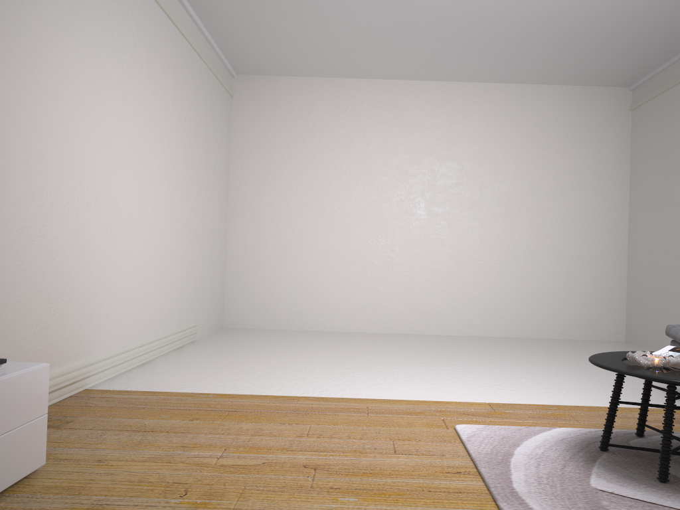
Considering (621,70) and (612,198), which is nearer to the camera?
(621,70)

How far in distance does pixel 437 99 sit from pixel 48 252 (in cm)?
536

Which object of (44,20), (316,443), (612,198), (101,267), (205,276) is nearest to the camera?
(316,443)

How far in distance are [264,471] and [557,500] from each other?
114 centimetres

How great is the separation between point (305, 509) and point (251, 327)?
18.1ft

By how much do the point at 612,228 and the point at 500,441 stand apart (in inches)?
210

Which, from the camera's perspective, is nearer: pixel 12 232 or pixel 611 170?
pixel 12 232

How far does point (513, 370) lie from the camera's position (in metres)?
4.99

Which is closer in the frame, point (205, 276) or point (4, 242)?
point (4, 242)

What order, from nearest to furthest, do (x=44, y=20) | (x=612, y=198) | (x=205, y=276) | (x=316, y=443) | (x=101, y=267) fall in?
(x=316, y=443), (x=44, y=20), (x=101, y=267), (x=205, y=276), (x=612, y=198)

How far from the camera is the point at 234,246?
744cm

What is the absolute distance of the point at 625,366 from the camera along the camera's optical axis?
8.44 ft

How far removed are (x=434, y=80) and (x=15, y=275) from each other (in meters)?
5.71

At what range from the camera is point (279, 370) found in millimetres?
4667

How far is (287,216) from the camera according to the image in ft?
24.4

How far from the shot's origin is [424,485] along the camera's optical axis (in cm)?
229

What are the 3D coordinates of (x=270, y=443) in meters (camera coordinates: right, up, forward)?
(-0.43, -0.88, 2.75)

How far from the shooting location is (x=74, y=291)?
357 centimetres

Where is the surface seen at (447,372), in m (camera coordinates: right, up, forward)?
(0.69, -0.96, 4.83)

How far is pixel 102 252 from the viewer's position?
3.93 m

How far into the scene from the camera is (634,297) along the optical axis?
284 inches

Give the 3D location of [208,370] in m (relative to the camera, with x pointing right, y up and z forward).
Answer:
(-1.21, -0.89, 4.57)

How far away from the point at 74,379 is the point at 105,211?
3.69ft
